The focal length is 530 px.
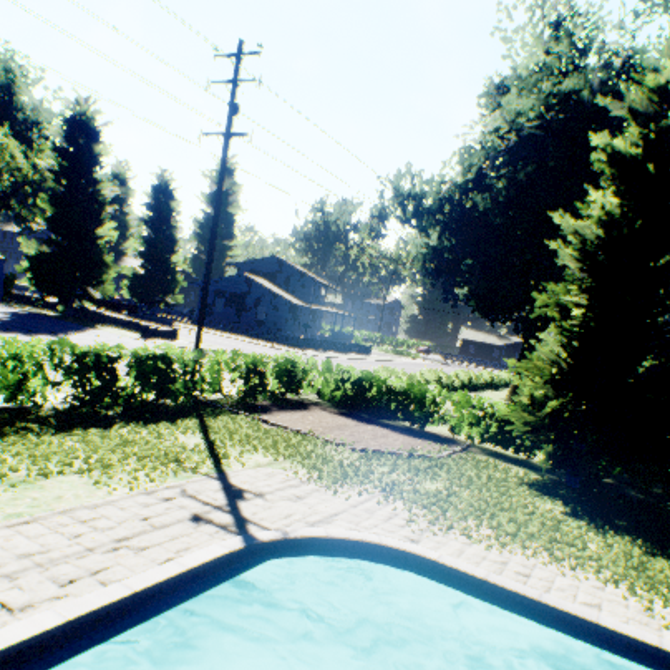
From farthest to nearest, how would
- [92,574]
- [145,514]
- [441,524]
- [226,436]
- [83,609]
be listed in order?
[226,436]
[441,524]
[145,514]
[92,574]
[83,609]

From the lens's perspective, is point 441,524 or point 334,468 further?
point 334,468

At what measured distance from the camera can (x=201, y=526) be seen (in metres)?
8.29

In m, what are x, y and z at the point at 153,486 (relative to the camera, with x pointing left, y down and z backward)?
(3.30, 2.82, -9.63)

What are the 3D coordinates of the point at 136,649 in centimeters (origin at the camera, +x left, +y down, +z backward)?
(246, 393, -633)

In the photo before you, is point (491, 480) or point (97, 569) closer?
point (97, 569)

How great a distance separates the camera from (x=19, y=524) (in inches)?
292

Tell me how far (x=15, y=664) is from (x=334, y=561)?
4892 millimetres

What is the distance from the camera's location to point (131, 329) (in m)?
40.0

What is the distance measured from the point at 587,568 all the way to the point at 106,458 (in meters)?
9.59

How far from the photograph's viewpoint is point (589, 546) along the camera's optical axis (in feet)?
33.8

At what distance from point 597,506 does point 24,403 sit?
49.0ft

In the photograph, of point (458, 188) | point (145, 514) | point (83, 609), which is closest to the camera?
point (83, 609)

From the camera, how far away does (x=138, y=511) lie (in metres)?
8.48

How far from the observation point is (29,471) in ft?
30.7

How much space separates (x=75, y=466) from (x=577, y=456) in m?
12.1

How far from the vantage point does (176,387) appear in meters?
17.6

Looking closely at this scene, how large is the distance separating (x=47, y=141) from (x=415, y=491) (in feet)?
269

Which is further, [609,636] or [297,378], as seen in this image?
[297,378]

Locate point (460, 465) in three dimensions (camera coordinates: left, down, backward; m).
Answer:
(-3.76, 3.93, -15.31)

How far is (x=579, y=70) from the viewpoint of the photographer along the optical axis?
2871cm

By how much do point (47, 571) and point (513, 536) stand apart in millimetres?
8114

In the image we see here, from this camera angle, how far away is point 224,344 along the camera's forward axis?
4336cm
